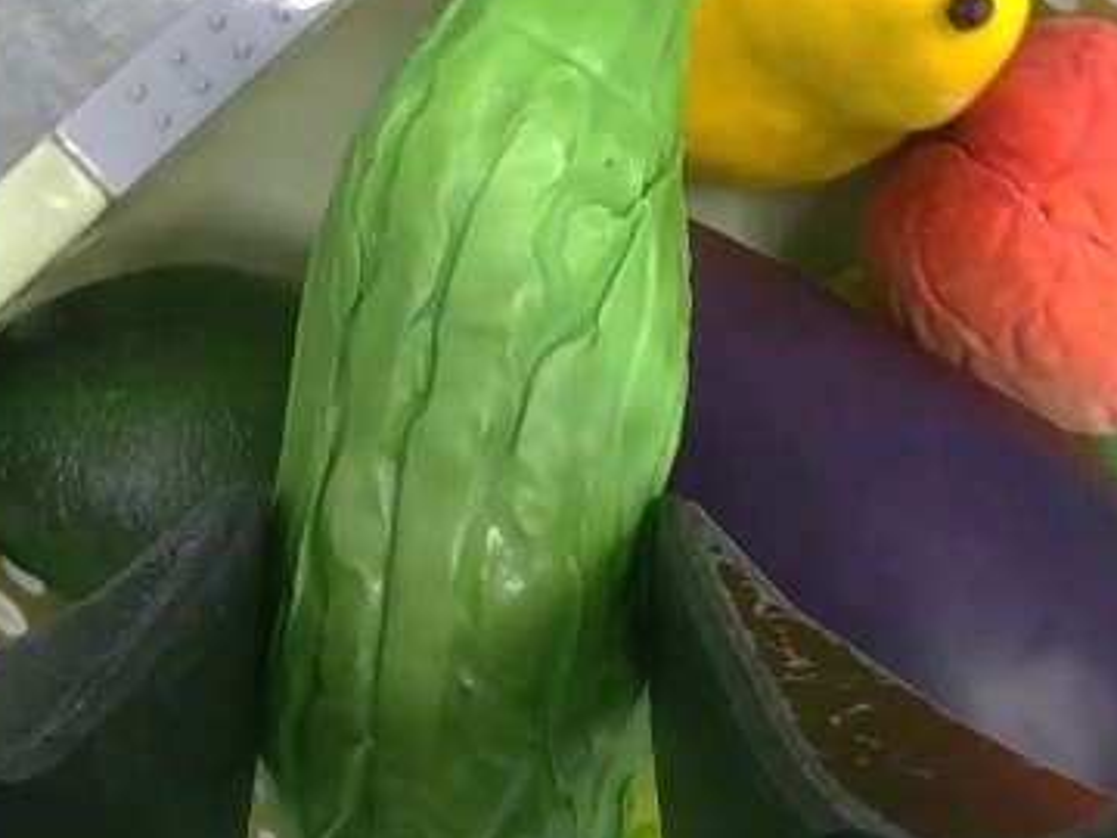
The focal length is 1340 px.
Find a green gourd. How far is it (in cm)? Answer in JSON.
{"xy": [494, 308], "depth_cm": 12.8}
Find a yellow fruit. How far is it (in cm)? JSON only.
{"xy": [861, 23], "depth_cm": 17.9}
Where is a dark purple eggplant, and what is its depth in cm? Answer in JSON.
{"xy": [935, 519], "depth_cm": 17.5}
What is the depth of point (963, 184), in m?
0.202
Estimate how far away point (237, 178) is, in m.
0.243
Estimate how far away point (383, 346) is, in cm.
12.9
